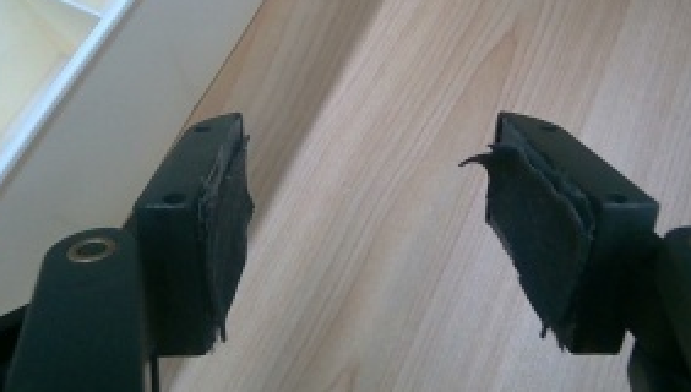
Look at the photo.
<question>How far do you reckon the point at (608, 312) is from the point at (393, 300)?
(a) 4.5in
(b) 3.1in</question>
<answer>a</answer>
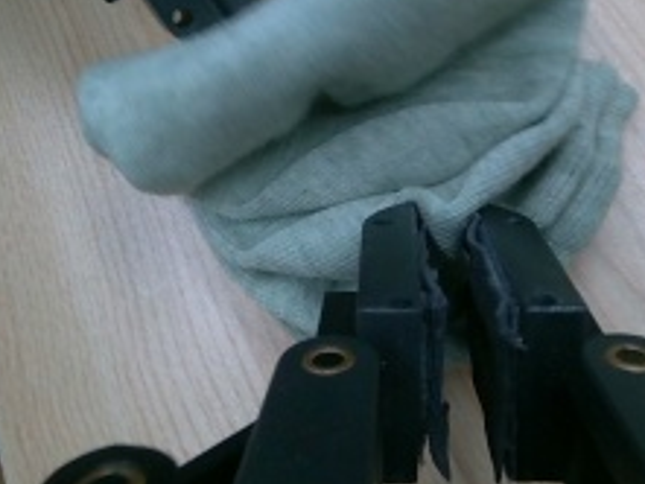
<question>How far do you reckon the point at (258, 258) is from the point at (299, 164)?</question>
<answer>0.6in</answer>
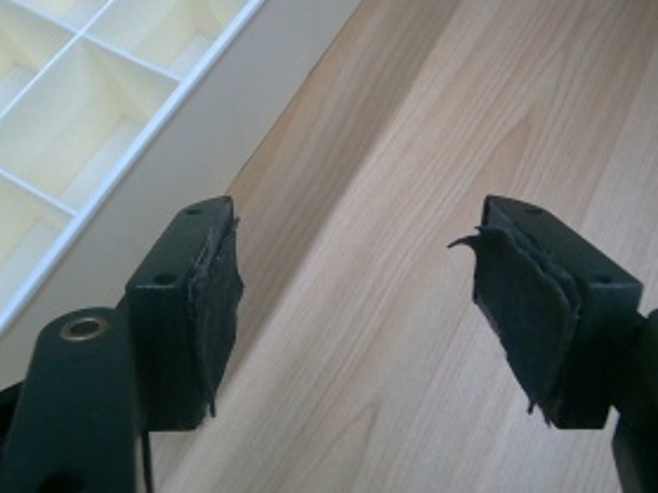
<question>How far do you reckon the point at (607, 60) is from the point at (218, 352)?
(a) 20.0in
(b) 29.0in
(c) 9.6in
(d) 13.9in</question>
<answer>c</answer>
